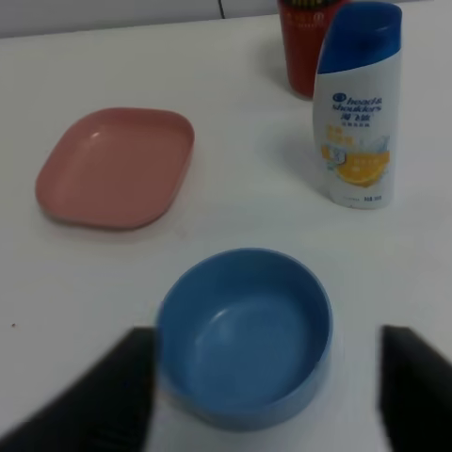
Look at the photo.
To get to the pink bowl seen at (x=113, y=174) in this view, which way must the blue bowl seen at (x=245, y=320) slide, left or right?
A: right B: left
=> B: left
Would the gripper's fingertips be past the pink bowl seen at (x=113, y=174) after a 0.3 m push forward?
A: Yes B: No
=> B: No
Is 0.2 m of forward travel too little to carry the fingertips to the point where they line up with the blue bowl seen at (x=245, y=320)?
A: No B: Yes
=> B: Yes
